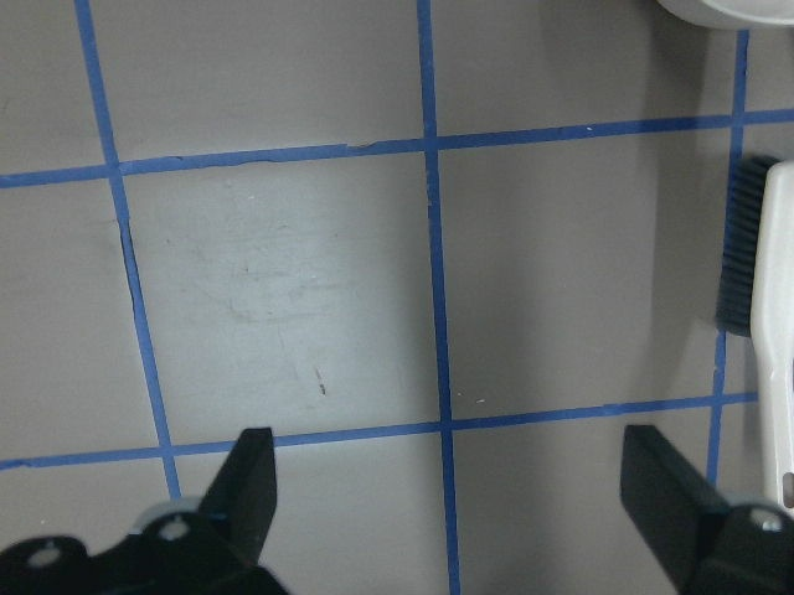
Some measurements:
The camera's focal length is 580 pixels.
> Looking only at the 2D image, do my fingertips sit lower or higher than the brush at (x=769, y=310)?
lower
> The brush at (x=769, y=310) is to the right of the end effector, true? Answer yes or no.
yes
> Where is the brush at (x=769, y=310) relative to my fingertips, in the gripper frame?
right 9.9 inches, down 1.1 inches, forward 10.9 inches
